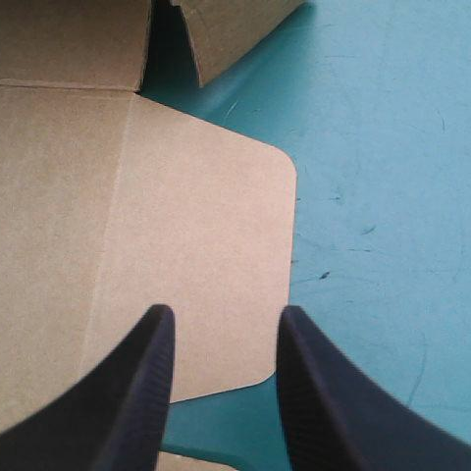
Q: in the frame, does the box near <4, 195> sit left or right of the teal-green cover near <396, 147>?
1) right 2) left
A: 2
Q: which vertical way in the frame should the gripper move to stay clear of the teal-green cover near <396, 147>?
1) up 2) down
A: 2
